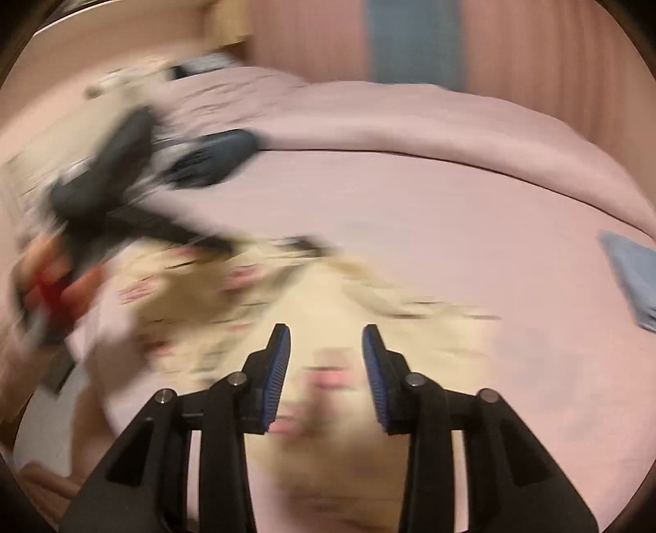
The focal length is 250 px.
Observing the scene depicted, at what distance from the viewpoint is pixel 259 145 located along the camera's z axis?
2.105ft

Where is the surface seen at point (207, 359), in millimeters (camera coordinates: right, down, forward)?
(-130, 96, 227)

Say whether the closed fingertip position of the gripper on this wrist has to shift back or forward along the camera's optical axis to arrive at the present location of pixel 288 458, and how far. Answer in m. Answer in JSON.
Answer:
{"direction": "forward", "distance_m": 0.033}

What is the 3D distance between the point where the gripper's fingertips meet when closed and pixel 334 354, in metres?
0.114

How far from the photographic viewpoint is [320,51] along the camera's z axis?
1.030m

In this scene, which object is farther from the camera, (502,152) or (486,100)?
(486,100)

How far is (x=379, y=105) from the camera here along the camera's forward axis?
765 mm

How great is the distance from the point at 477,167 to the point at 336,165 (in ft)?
1.123

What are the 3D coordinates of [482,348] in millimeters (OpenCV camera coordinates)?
(154, 83, 215)

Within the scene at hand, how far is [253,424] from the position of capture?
0.064 metres

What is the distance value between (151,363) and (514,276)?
472mm

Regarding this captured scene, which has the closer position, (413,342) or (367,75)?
(413,342)

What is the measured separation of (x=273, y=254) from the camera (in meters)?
0.343

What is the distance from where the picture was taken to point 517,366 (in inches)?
7.57

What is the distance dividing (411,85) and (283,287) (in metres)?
1.161

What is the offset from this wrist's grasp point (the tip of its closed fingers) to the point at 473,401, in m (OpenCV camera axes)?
(0.048, 0.010, -0.061)

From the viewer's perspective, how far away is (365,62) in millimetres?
1009

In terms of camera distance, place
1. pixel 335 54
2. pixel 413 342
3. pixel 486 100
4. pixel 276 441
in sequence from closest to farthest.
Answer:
pixel 276 441 < pixel 413 342 < pixel 486 100 < pixel 335 54

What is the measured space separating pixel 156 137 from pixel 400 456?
0.306 meters

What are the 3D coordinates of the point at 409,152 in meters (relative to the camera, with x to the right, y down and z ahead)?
(0.178, -0.262, 0.515)

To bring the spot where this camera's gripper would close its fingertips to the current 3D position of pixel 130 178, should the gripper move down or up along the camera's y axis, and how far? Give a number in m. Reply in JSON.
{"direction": "up", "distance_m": 0.096}

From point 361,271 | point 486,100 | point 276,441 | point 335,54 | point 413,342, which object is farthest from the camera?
point 335,54

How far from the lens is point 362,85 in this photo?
0.958 meters

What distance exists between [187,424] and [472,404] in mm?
96

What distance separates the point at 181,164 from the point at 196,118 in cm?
37.0

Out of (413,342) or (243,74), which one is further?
(243,74)

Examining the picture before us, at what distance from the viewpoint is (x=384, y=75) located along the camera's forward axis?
101.4 centimetres
